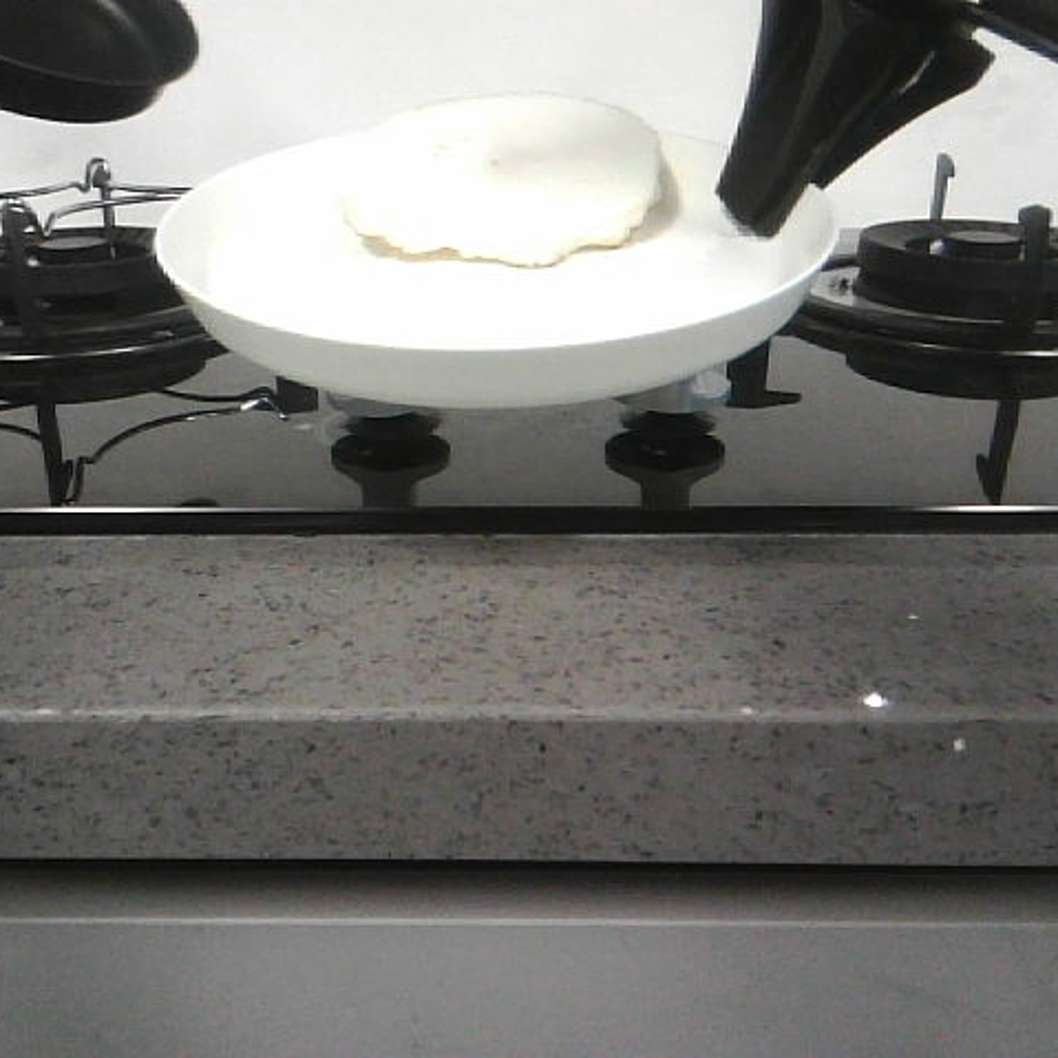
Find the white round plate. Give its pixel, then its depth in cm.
(255, 239), 33.9 cm
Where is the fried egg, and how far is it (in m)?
(478, 180), 0.328 m
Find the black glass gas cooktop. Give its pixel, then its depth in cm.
(844, 462), 48.6 cm
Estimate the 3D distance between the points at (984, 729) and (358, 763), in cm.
13.3
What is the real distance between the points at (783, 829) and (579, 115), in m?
0.24
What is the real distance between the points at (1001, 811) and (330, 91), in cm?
67.0
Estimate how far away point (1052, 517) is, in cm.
30.7
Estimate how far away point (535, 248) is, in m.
0.31
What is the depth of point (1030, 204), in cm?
77.1
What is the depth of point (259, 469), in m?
0.85
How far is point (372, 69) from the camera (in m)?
0.75
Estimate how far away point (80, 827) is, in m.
0.24
